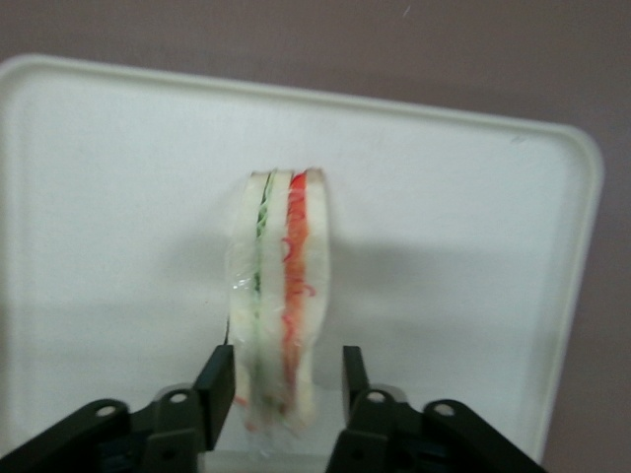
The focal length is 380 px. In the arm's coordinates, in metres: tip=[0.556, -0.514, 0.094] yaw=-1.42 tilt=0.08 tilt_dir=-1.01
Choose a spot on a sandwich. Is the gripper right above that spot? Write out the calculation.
Sandwich: at (278, 315)
Where the gripper would land: (289, 335)
Offset right in the picture ≈ -0.006 m
Offset up in the picture ≈ 0.010 m
Picture right, in the arm's axes = (cos(yaw), sin(yaw)) = (cos(-1.42), sin(-1.42)) = (0.150, -0.989)
Picture up, in the arm's axes = (-sin(yaw), cos(yaw)) = (0.989, 0.150)
Move = offset right · picture right + offset up · picture up = -0.006 · (0.150, -0.989) + 0.010 · (0.989, 0.150) = (0.009, 0.007) m
Target = tip + move = (0.556, -0.514) + (0.009, 0.007) = (0.565, -0.507) m
Distance to move = √(0.009² + 0.007²) = 0.011 m
Lined up (within 0.02 m)? 0.011 < 0.02, so yes
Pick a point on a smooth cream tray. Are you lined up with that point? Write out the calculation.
Smooth cream tray: at (473, 247)
Where the gripper would land: (289, 335)
Offset right in the picture ≈ 0.125 m
Offset up in the picture ≈ 0.035 m
Picture right, in the arm's axes = (cos(yaw), sin(yaw)) = (cos(-1.42), sin(-1.42)) = (0.150, -0.989)
Picture up, in the arm's axes = (-sin(yaw), cos(yaw)) = (0.989, 0.150)
Move = offset right · picture right + offset up · picture up = 0.125 · (0.150, -0.989) + 0.035 · (0.989, 0.150) = (0.053, -0.118) m
Target = tip + move = (0.556, -0.514) + (0.053, -0.118) = (0.609, -0.632) m
Distance to move = √(0.053² + (-0.118)²) = 0.129 m
Lined up (within 0.02 m)? 0.129 ≥ 0.02, so no
